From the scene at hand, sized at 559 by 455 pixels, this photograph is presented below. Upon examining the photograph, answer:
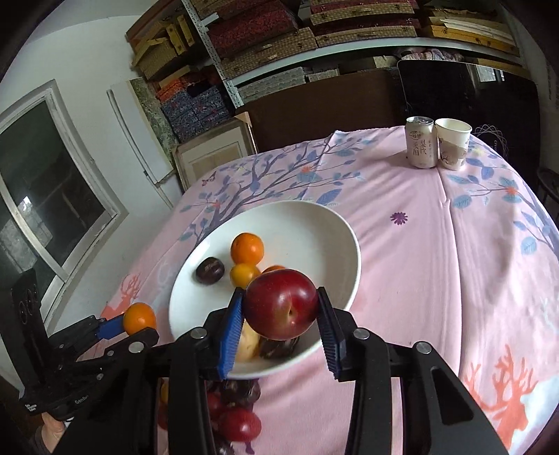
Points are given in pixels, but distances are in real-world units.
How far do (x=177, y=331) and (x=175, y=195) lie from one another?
1487 millimetres

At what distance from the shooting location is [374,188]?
33.6cm

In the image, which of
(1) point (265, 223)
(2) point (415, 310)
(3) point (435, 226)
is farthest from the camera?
(1) point (265, 223)

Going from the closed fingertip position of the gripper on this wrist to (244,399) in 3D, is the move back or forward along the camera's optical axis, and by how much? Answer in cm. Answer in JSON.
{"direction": "forward", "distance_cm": 2.7}

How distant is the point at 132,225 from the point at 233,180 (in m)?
1.017

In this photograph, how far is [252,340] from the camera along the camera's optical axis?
0.186m

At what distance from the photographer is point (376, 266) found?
233 millimetres

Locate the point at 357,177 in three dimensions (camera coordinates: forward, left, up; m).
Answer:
(0.375, -0.143, 0.115)

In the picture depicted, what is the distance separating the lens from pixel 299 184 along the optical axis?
428 mm

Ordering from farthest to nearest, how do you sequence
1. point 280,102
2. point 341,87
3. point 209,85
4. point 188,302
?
1. point 209,85
2. point 280,102
3. point 341,87
4. point 188,302

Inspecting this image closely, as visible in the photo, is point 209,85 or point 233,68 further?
point 209,85

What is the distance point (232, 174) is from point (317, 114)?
70.1cm

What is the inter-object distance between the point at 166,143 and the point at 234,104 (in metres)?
0.643

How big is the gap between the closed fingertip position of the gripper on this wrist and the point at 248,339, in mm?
86

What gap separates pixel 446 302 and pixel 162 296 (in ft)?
1.345

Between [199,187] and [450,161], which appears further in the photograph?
[199,187]

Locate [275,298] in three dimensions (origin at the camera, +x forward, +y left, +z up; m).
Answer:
(0.104, 0.003, -0.030)

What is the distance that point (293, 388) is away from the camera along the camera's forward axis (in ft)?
0.554

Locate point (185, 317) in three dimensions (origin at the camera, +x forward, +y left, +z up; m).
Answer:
(0.255, 0.128, -0.106)

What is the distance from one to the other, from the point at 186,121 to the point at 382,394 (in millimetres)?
1699

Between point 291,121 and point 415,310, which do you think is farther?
point 291,121

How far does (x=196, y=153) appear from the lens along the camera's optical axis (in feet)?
4.240

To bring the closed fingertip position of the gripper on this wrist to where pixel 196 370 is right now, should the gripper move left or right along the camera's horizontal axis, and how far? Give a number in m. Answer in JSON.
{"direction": "left", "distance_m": 0.028}

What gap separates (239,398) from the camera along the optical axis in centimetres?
15.7

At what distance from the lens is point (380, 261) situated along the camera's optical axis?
236mm

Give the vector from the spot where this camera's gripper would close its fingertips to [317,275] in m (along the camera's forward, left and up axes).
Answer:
(0.120, -0.041, -0.007)

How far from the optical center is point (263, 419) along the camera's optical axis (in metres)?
0.152
